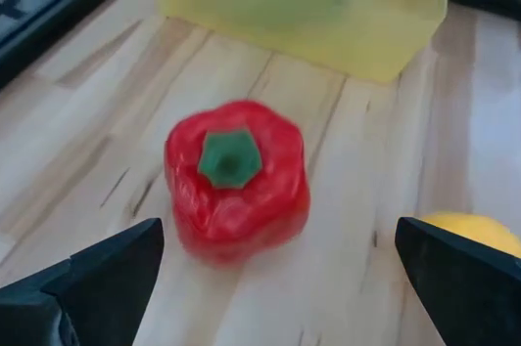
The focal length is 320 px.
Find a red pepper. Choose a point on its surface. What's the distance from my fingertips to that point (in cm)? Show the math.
Where the fingertips would meet: pixel (280, 234), depth: about 11.0 cm
Red pepper: pixel (236, 176), depth: about 14.0 cm
Ahead = object depth - fingertip depth = 14.0 - 11.0 = 3.0 cm
Right of the fingertips: about -1.6 cm
Down from the fingertips: about -2.0 cm
Straight-line distance = sqrt(ahead^2 + right^2 + down^2) = sqrt(3.0^2 + (-1.6)^2 + (-2.0)^2) = 3.9 cm
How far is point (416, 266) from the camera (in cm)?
9.6
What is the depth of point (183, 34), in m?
0.297
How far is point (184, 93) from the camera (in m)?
0.260
